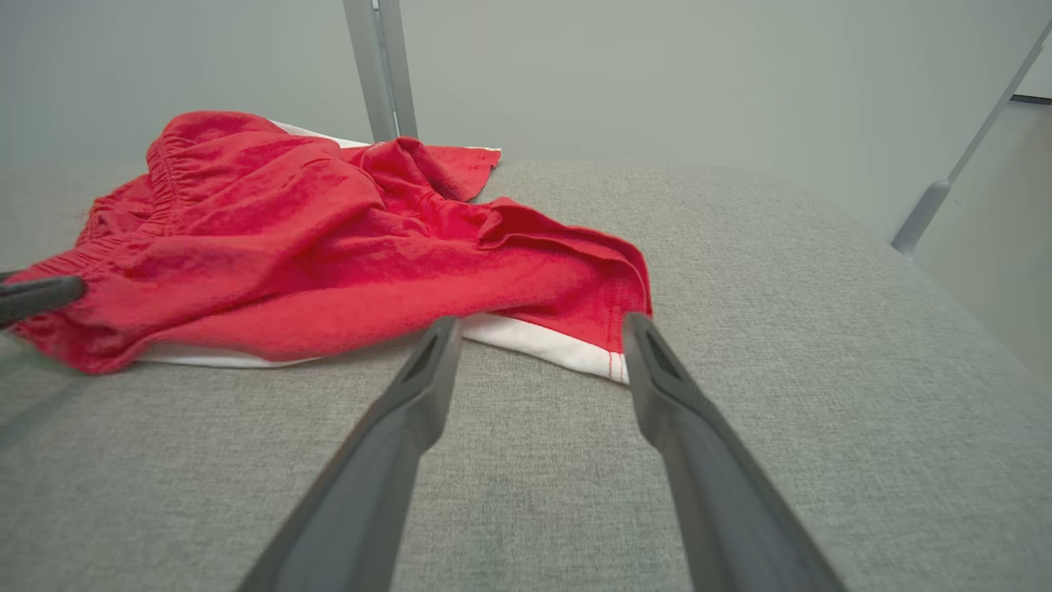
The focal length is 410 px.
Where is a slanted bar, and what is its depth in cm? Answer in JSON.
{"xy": [922, 216], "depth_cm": 73.3}
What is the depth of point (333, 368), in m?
0.183
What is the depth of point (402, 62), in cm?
60.5
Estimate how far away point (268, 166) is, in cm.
23.9
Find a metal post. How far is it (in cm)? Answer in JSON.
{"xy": [380, 65], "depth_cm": 60.0}
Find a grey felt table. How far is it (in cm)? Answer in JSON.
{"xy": [781, 329], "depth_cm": 21.9}
